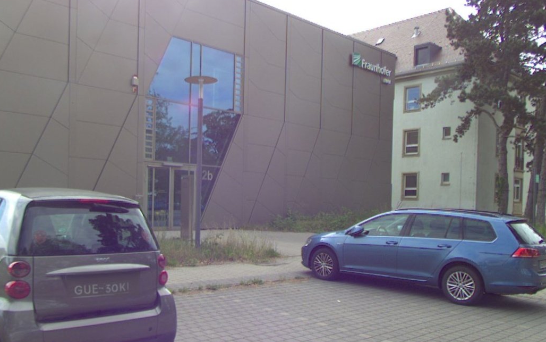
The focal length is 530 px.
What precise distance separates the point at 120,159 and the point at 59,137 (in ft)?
7.92

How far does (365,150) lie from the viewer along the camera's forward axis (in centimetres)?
3025

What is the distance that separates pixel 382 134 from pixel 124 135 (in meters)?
17.2

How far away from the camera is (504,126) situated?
37435 millimetres

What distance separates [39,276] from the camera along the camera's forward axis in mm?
3676

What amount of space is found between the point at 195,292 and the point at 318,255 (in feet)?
10.5

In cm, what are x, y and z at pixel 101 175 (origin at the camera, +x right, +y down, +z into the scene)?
(-605, 13, 1809)

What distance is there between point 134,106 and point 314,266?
11201 millimetres

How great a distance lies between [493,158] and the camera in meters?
43.0

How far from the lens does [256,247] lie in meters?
13.7

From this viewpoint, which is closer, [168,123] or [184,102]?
[184,102]

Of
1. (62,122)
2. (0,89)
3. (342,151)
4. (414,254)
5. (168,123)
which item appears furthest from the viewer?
(168,123)

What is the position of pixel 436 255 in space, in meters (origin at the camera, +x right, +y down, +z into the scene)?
(2.70, 1.37, 9.14)

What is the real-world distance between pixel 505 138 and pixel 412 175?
49.6 ft

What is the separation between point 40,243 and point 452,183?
4169cm

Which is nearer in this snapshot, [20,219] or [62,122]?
[20,219]

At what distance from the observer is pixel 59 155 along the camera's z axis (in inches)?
666

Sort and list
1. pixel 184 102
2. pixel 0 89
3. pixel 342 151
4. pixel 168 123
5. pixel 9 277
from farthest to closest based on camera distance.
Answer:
pixel 168 123 > pixel 342 151 > pixel 184 102 > pixel 0 89 > pixel 9 277

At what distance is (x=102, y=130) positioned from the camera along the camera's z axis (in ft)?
59.7

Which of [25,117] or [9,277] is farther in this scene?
[25,117]

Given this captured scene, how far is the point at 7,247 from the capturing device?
3.84 m

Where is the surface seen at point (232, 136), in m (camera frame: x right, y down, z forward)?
(-1.78, -1.42, 22.83)

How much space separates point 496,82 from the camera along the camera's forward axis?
115 ft
